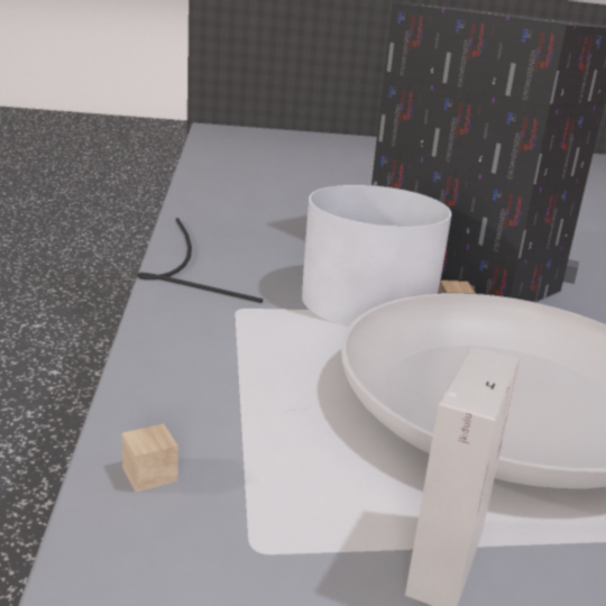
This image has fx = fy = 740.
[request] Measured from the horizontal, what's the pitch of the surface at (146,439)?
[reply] About 0°
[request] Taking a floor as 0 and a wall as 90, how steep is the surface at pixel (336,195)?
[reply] About 90°
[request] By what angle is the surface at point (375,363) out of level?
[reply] About 32°
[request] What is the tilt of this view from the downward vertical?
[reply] About 66°
